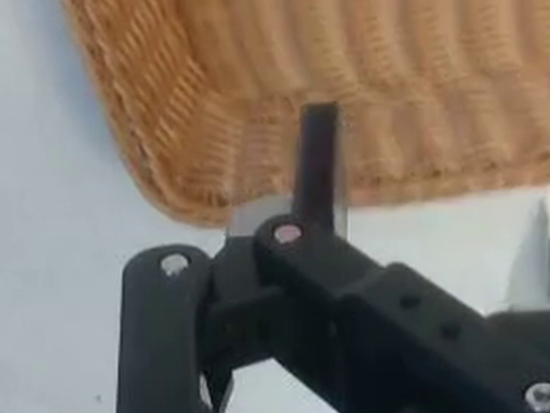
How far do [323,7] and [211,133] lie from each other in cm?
7.6

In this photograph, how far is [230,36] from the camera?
0.57 metres

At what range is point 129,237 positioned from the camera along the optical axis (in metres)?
0.67

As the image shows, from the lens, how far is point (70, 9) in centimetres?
50.4

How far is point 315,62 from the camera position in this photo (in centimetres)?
57.4

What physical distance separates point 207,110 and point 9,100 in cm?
9.8

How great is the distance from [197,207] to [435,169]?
0.10m

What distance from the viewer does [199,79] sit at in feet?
1.90

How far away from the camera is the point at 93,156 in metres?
0.63

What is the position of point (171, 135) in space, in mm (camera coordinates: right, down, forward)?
(-44, -30, 562)

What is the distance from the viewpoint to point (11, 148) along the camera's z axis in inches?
24.93

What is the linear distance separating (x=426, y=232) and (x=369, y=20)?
134 millimetres

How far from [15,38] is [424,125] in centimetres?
18.6

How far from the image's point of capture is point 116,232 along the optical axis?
2.180ft

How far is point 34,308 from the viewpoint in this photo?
704 millimetres

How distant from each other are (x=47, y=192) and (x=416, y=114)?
0.638 ft

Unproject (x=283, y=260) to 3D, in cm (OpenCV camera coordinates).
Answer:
(0.1, 0.7, 17.2)

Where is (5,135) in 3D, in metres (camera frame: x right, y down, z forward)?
(-0.127, -0.033, 0.629)
